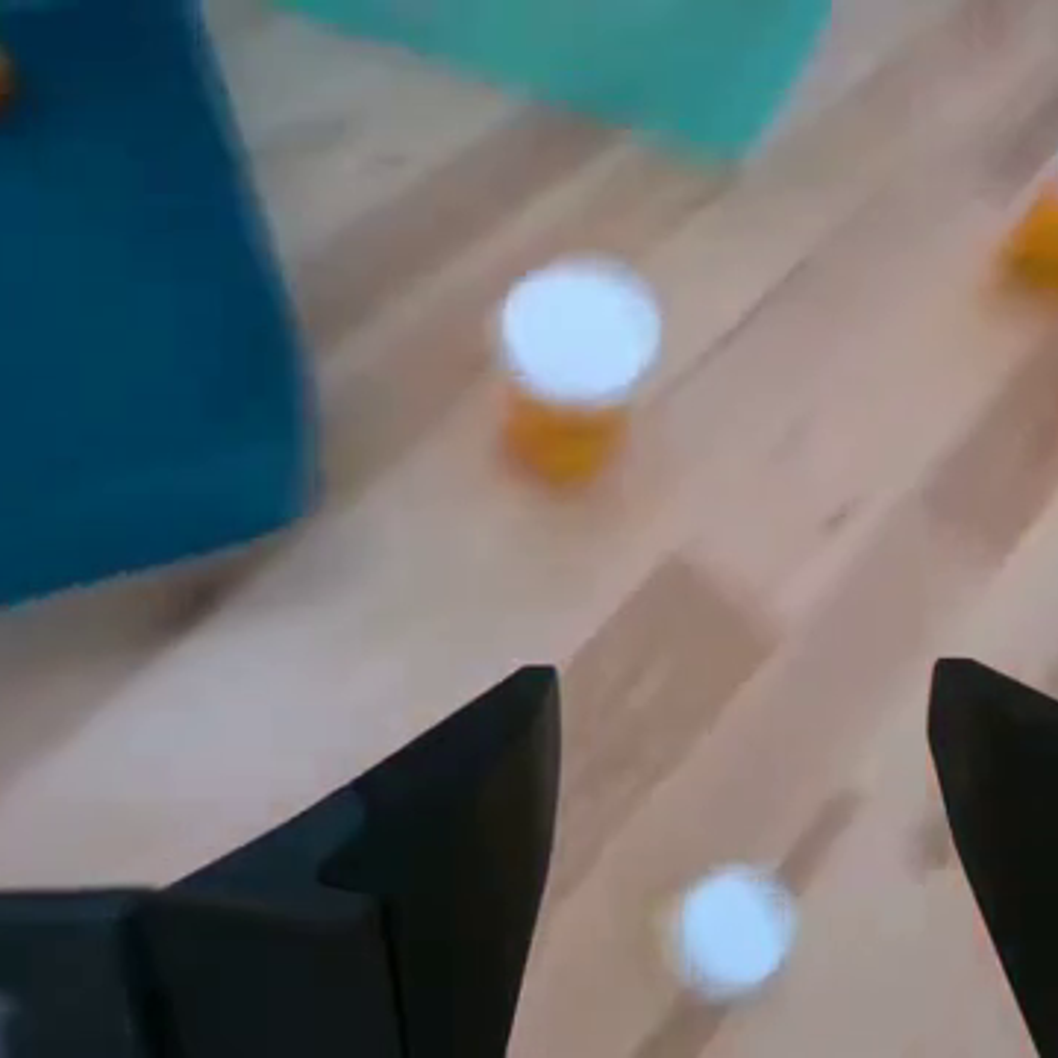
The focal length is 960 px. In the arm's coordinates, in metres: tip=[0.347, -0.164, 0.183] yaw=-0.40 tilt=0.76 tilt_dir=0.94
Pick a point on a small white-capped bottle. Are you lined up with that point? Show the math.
Small white-capped bottle: pixel (730, 930)
Spot straight below the gripper: (551, 840)
Error right in the image ≈ 0.037 m
Error up in the image ≈ -0.025 m
Image right, in the arm's axes = (cos(yaw), sin(yaw)) = (cos(-0.40), sin(-0.40)) = (0.921, -0.389)
Image up, in the arm's axes = (-sin(yaw), cos(yaw)) = (0.389, 0.921)
Move = error right × image right + error up × image up = 0.037 × (0.921, -0.389) + (-0.025) × (0.389, 0.921) = (0.024, -0.037) m
New position = tip + move = (0.347, -0.164) + (0.024, -0.037) = (0.371, -0.201) m
Distance to move = √(0.024² + (-0.037)²) = 0.044 m
Lined up (within 0.02 m)? 0.044 ≥ 0.02, so no
